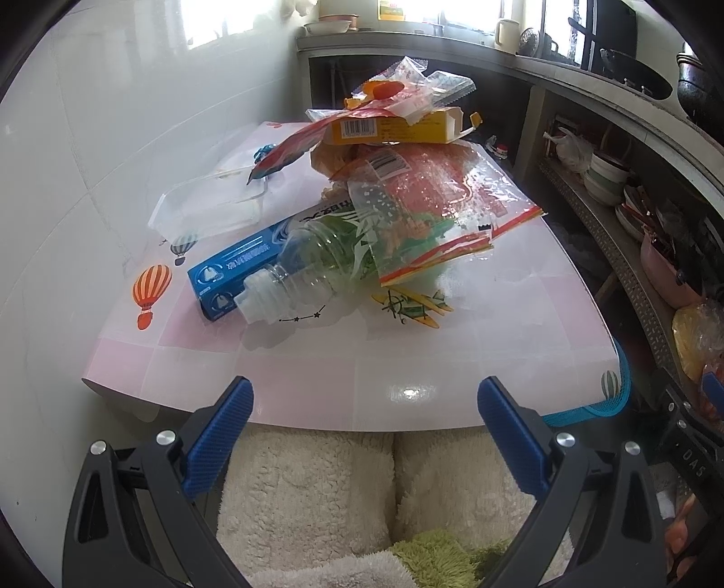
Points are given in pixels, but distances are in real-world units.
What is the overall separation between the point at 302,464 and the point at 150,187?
468 mm

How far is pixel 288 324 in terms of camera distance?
22.9 cm

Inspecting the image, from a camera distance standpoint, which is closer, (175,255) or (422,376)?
(422,376)

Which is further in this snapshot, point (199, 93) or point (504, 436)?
point (199, 93)

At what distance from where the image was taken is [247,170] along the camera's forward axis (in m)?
0.43

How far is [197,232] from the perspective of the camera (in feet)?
1.00

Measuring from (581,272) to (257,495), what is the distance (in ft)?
4.29

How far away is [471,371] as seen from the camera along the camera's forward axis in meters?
0.20

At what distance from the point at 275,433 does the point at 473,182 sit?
0.24 m

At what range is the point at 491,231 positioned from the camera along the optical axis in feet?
0.56

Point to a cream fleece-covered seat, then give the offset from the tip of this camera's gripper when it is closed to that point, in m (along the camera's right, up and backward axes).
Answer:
[312, 488], offset (-0.035, -0.095, -0.032)

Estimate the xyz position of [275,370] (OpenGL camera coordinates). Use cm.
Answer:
(-6.7, -5.1, -20.3)

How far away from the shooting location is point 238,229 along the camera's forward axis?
317mm

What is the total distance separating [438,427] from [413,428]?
0.060 feet

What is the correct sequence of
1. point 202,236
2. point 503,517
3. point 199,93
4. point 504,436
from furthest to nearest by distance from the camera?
point 199,93 > point 202,236 > point 503,517 > point 504,436

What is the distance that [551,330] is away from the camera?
0.720ft

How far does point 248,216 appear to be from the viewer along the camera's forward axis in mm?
311

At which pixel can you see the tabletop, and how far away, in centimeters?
(407, 353), 21.1 centimeters

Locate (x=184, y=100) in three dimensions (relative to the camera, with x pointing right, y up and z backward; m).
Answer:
(-0.344, 0.397, -0.344)
